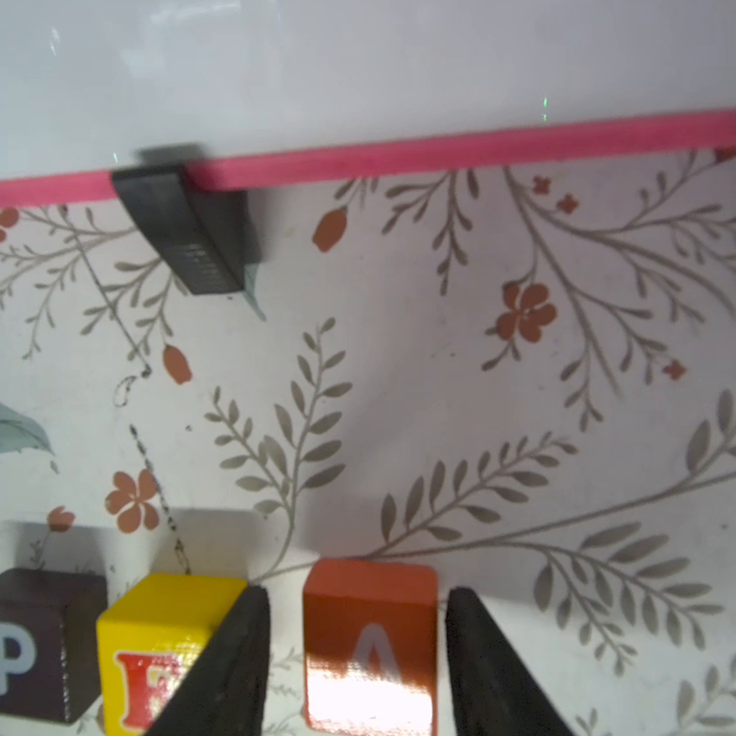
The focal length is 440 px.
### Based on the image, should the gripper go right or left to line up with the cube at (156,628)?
left

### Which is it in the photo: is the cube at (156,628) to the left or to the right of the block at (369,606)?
left

